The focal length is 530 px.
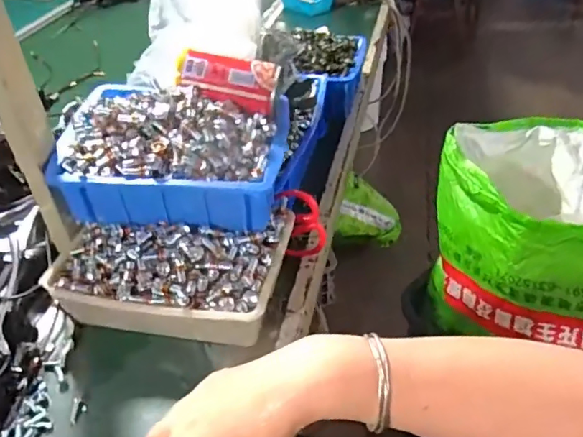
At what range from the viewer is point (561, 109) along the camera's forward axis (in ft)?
6.253

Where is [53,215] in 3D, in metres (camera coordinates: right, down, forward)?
(-0.275, -0.003, 0.611)

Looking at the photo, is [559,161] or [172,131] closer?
[172,131]

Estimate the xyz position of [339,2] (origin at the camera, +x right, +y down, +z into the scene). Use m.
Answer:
(0.140, -0.624, 1.528)

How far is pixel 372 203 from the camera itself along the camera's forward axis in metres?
1.615

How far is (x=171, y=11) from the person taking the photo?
73.7 cm

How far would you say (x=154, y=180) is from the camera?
0.546 metres

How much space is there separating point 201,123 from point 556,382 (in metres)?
0.409

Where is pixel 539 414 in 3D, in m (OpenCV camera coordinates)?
(0.156, 0.123, 0.333)

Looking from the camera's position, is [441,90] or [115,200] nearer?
[115,200]

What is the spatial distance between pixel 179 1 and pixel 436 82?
5.302 ft

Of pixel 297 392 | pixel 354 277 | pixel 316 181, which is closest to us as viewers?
pixel 297 392

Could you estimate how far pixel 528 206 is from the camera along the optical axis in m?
0.930

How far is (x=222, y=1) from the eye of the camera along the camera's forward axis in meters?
0.713

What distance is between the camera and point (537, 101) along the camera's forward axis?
1.975 meters

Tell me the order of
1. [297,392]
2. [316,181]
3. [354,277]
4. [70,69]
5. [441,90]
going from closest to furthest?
[297,392]
[316,181]
[70,69]
[354,277]
[441,90]

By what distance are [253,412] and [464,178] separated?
0.562 meters

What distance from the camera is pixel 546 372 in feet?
1.094

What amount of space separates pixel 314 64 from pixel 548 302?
54.2 centimetres

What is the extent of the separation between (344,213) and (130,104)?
1.010 m

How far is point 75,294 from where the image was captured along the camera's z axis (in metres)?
0.559

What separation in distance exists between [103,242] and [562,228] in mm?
574
